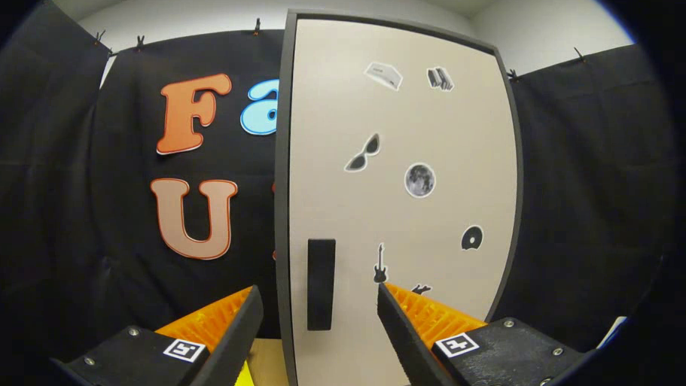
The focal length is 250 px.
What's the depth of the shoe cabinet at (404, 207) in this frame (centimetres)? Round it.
29 centimetres.
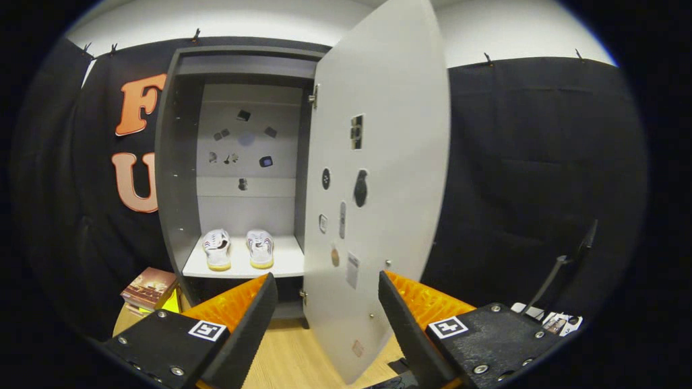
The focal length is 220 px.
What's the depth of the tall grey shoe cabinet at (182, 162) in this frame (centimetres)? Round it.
48 centimetres.
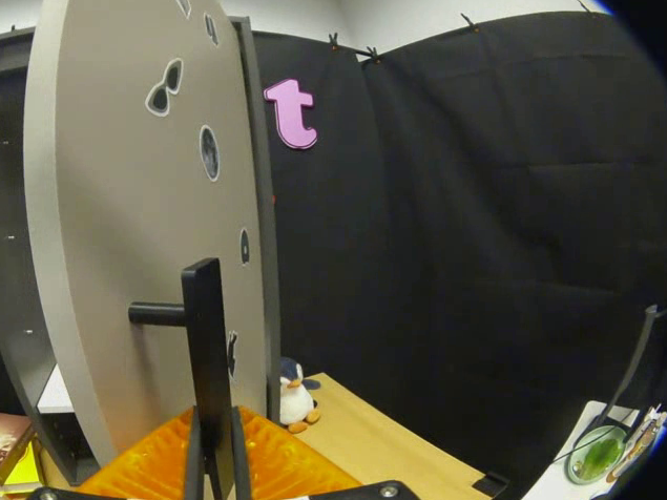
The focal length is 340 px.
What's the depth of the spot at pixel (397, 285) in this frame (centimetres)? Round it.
132 centimetres.
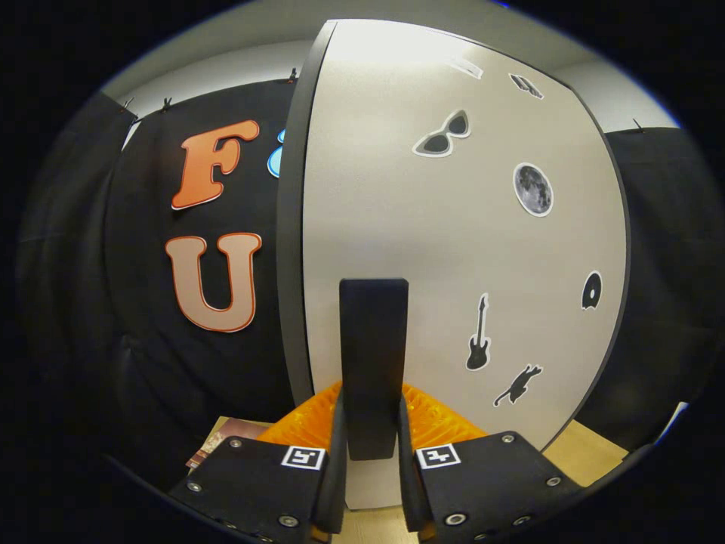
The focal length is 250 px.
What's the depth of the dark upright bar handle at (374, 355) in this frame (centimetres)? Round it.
11 centimetres.
